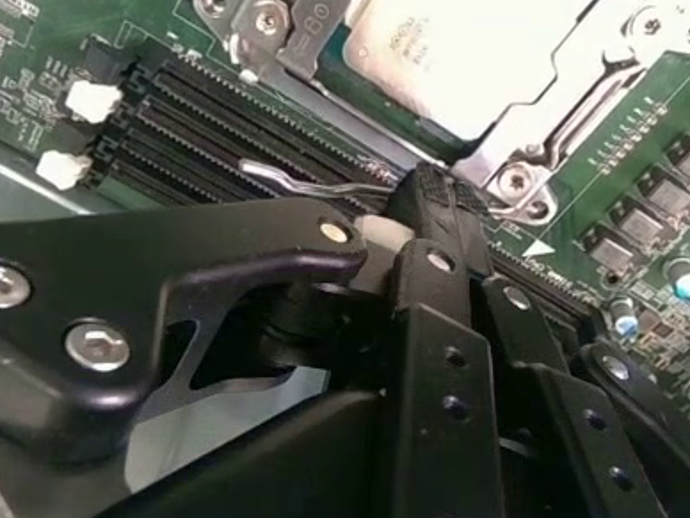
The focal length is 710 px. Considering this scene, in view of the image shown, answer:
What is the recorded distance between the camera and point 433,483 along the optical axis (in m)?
0.069

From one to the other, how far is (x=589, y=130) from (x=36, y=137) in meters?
0.138

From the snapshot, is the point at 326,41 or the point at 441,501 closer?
the point at 441,501

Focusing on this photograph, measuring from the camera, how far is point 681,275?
0.591 ft

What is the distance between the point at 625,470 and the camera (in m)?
0.084

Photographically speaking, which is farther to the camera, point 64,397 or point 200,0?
point 200,0

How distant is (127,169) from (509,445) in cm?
12.6

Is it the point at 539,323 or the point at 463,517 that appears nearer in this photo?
the point at 463,517

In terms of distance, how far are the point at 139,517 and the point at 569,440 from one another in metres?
0.051

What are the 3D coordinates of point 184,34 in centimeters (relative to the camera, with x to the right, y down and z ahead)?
(-3.7, -5.2, 16.5)

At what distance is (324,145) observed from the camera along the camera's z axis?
17.7 cm

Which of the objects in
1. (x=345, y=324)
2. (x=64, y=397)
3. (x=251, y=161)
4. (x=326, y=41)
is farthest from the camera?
(x=251, y=161)

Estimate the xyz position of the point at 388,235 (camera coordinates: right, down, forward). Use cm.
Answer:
(0.8, -0.4, 12.8)

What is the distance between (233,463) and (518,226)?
5.17 inches

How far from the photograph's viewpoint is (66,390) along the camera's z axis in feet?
0.215

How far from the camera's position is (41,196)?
0.600 feet

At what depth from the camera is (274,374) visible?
0.357ft

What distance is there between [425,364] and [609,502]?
26mm

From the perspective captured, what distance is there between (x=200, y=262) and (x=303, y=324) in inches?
0.98

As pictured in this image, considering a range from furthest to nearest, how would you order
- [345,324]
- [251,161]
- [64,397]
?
[251,161] → [345,324] → [64,397]

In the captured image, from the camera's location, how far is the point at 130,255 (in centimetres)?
8.5

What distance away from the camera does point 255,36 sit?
15.8cm

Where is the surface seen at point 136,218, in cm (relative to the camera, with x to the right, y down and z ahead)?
(-2.7, -0.5, 9.1)
